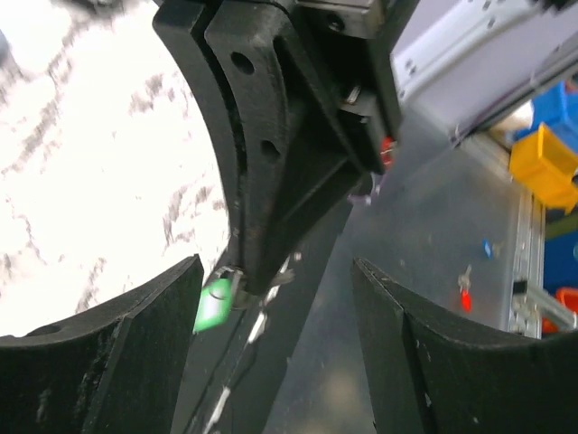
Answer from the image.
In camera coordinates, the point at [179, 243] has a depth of 0.440 m.
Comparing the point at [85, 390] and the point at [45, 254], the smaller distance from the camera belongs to the point at [85, 390].
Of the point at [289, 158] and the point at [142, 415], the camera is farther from the point at [289, 158].
